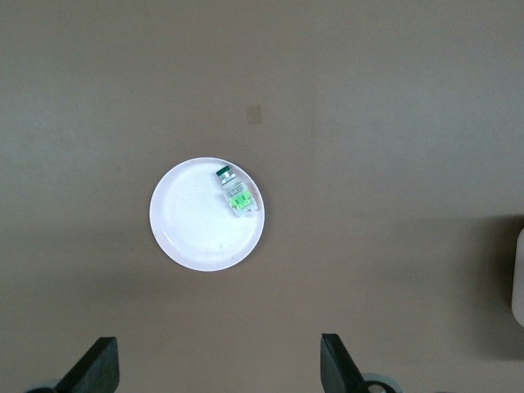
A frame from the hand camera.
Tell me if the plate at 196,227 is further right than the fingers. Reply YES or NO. NO
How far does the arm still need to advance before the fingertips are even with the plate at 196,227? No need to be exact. 41cm
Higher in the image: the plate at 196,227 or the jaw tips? the plate at 196,227
